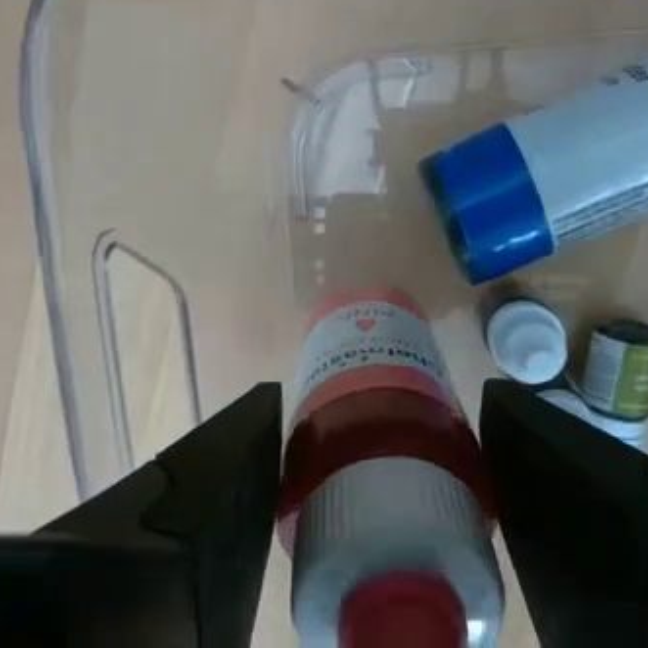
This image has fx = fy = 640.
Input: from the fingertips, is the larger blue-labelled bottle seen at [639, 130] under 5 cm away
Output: no
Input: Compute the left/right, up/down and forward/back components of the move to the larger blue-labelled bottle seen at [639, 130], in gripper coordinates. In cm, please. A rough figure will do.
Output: 6 cm to the right, 4 cm up and 5 cm forward
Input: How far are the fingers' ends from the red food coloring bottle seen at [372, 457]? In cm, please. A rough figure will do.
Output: about 2 cm
